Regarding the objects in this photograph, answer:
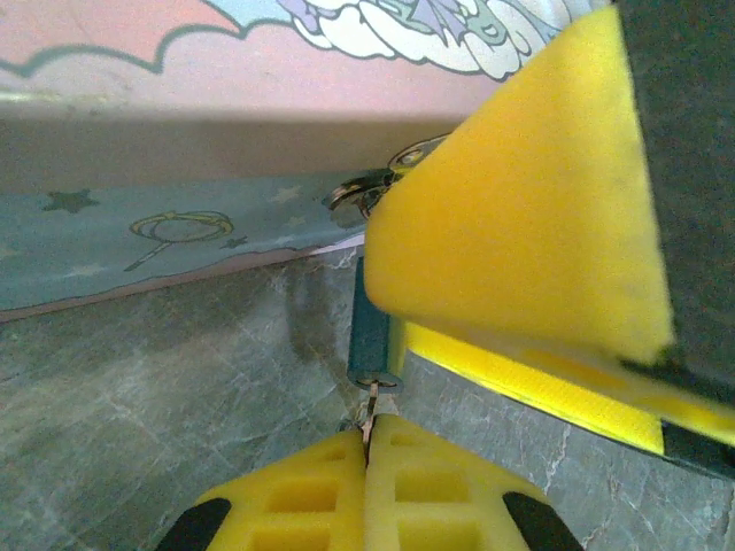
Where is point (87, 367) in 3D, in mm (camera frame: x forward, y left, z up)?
(98, 60, -20)

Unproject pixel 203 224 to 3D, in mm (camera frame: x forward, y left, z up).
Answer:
(81, 28, 9)

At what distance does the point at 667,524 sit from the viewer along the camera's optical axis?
0.194 meters

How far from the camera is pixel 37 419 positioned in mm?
90

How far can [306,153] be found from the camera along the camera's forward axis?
6.6 cm

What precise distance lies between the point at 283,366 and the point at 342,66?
0.270ft

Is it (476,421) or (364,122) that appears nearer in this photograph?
(364,122)

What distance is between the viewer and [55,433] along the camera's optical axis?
9.1cm

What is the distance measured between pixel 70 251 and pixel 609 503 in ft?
0.664

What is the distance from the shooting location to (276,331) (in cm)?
12.5

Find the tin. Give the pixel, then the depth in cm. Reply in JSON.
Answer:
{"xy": [172, 242], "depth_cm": 8.3}

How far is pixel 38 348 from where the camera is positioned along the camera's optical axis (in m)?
0.094

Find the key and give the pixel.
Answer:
[370,408]

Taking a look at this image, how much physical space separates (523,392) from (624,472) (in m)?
0.127

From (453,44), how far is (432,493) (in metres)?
0.075

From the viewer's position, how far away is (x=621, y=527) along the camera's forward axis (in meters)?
0.177

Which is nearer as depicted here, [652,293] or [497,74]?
[652,293]

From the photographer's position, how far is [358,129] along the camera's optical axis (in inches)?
2.60

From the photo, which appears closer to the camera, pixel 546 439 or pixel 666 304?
pixel 666 304

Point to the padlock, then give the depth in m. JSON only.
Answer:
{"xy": [373, 332], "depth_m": 0.096}
